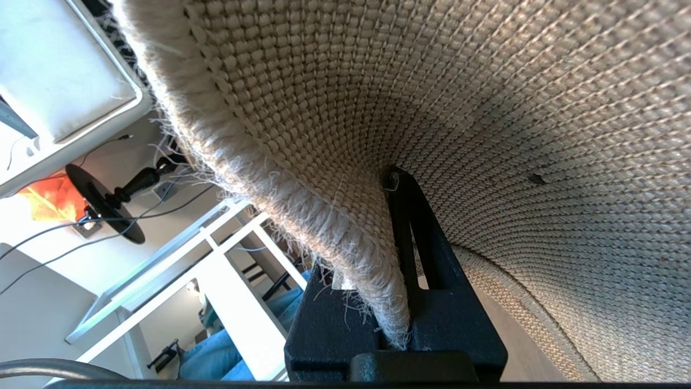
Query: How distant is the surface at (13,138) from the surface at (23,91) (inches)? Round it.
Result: 8
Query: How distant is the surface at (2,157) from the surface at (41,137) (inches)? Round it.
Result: 5
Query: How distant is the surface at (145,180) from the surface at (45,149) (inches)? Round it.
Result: 24
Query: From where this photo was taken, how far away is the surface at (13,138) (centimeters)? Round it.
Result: 109
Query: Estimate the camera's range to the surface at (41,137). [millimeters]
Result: 1102
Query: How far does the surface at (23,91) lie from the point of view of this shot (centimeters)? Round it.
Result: 99
